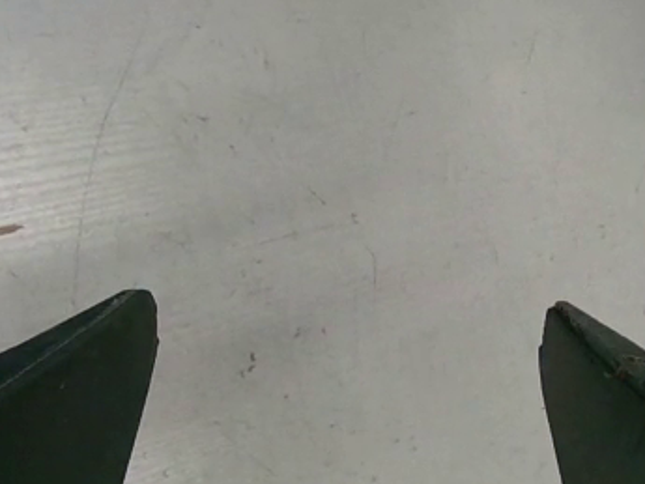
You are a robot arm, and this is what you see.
Q: Measure the straight-line distance from the point at (191, 2) to the point at (571, 73). I need it in centimeters. Roughly is fine. Tell me briefly.
A: About 20 cm, straight-line.
Q: distance from the point at (348, 361) to the point at (75, 404), in centimeters? Roughly is fine. Tell me briefly.
A: Straight line: 24 cm.
Q: How far is the point at (518, 124) from where the picture was taken, in centimeters? Roughly is fine. Tell me briefly.
A: 38 cm from the camera.
Q: Is the point at (165, 146) less than 19 cm out from the lens? True or false?
A: False.
Q: Which has more distance from the camera: the point at (516, 144) or the point at (75, 404)? Tell me briefly.
A: It's the point at (516, 144).
Q: how far away is the point at (191, 2) from the camera in this shot
I need it in centimeters. Roughly is fine. Tell me briefly.
A: Somewhere near 32 cm.
Q: So is the point at (571, 73) further from the camera than 30 cm, would you say? True or false?
A: True.
